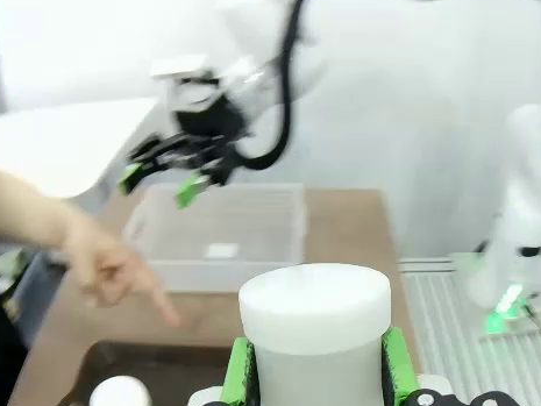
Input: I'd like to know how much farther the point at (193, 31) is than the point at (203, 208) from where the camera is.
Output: 39.0cm
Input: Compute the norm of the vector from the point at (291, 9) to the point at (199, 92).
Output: 16.3cm
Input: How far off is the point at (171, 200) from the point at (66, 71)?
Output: 83.0cm
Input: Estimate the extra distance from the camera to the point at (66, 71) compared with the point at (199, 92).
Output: 75.1cm
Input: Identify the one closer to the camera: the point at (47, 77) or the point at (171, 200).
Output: the point at (171, 200)
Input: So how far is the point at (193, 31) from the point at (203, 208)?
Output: 66.4cm
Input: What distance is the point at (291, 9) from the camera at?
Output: 52.2cm
